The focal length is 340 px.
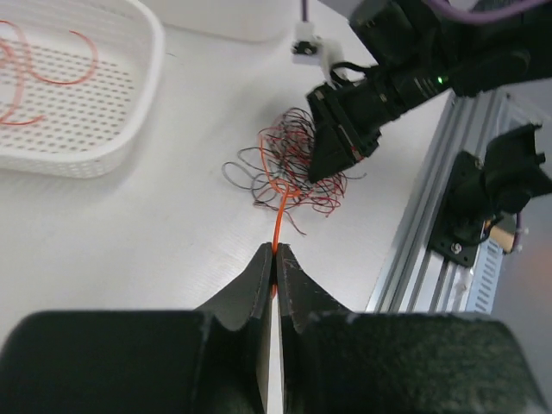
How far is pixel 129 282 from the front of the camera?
371mm

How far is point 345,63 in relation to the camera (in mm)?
365

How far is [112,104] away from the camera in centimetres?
44.4

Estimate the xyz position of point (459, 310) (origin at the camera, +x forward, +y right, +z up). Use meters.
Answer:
(0.452, 0.262, -0.129)

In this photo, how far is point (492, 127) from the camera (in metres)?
0.607

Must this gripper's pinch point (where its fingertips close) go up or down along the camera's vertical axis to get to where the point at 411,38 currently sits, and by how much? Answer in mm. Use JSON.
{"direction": "up", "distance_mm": 179}

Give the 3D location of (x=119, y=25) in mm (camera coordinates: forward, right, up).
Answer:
(434, -192, 248)

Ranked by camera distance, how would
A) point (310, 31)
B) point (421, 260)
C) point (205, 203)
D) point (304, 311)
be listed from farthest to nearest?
point (421, 260)
point (205, 203)
point (310, 31)
point (304, 311)

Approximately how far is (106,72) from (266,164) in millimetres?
252

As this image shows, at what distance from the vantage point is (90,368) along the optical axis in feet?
0.099

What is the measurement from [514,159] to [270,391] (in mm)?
443

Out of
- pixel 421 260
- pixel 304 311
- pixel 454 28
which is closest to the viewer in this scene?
pixel 304 311

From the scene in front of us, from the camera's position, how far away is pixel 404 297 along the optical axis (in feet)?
1.438

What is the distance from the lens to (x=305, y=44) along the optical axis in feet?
1.196

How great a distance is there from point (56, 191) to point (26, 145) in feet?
0.227

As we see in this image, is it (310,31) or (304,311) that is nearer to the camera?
(304,311)

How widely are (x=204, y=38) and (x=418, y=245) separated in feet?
1.487

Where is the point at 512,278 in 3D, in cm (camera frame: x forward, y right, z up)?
(49.9, 37.2, -9.3)

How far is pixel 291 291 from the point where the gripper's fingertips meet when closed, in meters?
0.060

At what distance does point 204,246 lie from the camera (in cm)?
40.3

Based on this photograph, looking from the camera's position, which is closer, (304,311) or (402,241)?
(304,311)

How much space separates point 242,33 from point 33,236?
1.342ft

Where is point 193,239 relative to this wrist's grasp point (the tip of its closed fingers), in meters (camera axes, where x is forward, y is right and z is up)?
(0.254, -0.088, -0.011)

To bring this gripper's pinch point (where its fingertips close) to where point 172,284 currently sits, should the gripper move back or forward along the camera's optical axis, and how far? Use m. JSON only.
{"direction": "forward", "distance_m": 0.230}

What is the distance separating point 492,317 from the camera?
0.467m

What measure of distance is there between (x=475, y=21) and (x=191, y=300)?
0.380 m

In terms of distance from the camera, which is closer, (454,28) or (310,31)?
(454,28)
